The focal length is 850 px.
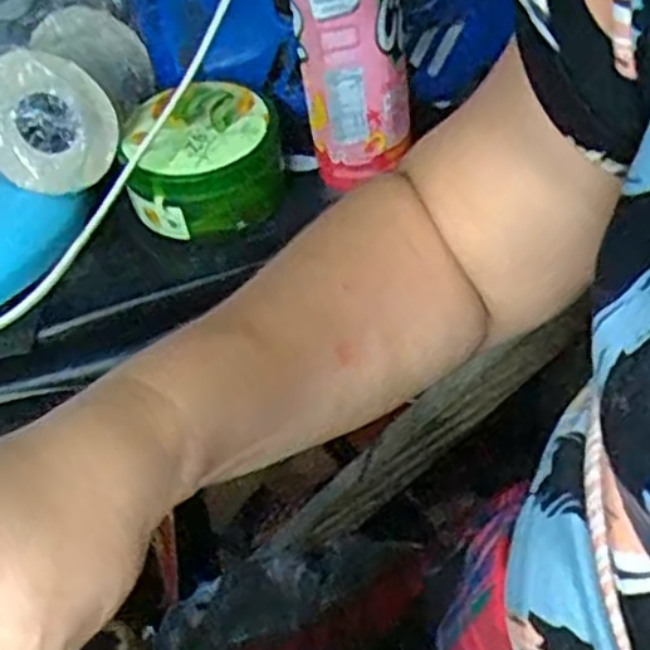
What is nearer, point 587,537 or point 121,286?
point 587,537

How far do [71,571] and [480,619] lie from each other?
7.88 inches

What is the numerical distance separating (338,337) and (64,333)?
267 mm

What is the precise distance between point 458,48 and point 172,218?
0.735ft

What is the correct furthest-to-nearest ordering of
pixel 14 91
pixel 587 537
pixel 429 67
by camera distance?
1. pixel 429 67
2. pixel 14 91
3. pixel 587 537

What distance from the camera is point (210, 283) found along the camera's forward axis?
53.6 cm

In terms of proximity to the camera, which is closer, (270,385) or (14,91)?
(270,385)

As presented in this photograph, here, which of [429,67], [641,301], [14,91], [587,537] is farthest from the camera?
[429,67]

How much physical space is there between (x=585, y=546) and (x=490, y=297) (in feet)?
0.372

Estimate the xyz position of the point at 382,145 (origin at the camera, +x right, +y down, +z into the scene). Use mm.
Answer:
(36, -111, 534)

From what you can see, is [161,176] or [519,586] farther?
[161,176]

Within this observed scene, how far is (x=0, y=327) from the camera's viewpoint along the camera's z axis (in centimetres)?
49.7

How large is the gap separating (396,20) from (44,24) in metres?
0.253

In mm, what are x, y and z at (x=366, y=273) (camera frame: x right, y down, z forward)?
(15, -19, 315)

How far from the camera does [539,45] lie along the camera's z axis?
0.271m

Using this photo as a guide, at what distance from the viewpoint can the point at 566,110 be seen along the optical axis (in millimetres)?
269

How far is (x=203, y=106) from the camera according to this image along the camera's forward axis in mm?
550

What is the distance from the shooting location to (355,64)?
19.60 inches

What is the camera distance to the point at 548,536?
0.298 m

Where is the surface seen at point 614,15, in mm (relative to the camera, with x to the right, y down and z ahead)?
(78, -83, 235)

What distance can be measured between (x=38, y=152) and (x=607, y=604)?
424 millimetres

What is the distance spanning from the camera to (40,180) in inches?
20.97

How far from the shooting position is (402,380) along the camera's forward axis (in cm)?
33.6
